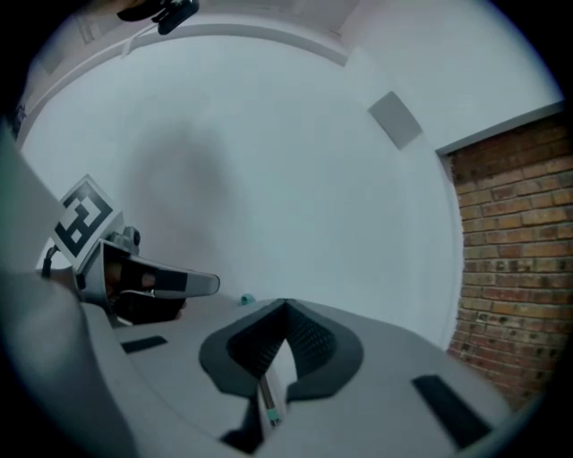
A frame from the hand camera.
> What's the distance to point x=400, y=184 from the camera position? Answer in centimeters. Round it.
43
> Work out how much farther point x=324, y=137 lies from the camera than point x=270, y=221 does. Answer in centimeters. Round it.
7
> Quick one: point x=238, y=245 nearer the lens than point x=396, y=139?
Yes
> From the camera, how far is point x=364, y=280? Answer in centimeters. Round it.
31
> does point x=354, y=246 sit further than 50 cm away from the lens
No
> What's the spatial distance between point x=354, y=246 and point x=364, y=280? Answer in centimeters. Round it.
10
